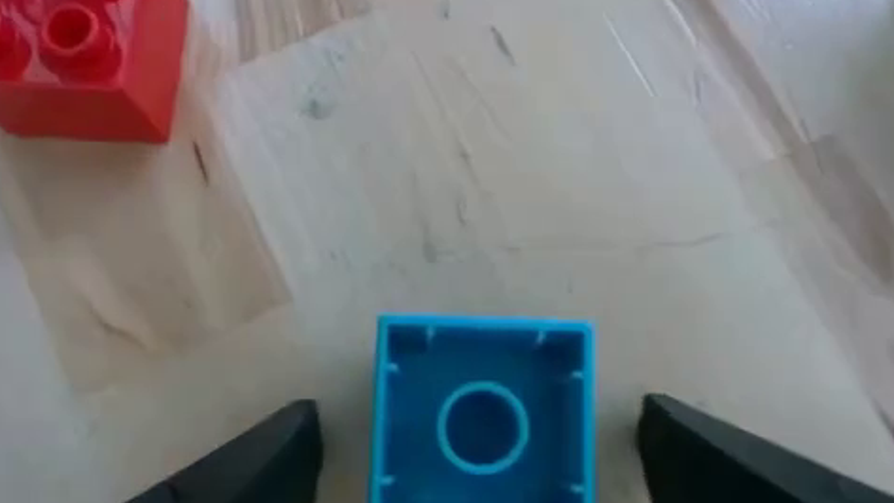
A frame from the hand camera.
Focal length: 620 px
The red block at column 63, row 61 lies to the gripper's left.
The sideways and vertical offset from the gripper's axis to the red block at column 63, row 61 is 2.8 in to the left and 2.4 in up.
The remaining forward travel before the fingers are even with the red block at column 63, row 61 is 0.5 in.
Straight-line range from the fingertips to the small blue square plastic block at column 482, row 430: 0.6 in.
